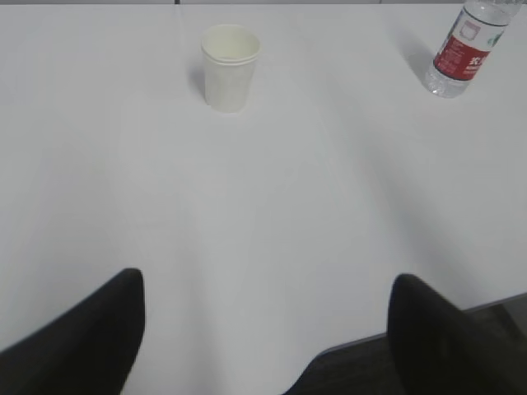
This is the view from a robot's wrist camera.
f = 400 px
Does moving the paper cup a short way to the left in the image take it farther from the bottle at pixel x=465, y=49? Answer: Yes
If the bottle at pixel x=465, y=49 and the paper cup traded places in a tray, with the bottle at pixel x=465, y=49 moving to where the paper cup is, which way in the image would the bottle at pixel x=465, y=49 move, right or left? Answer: Left
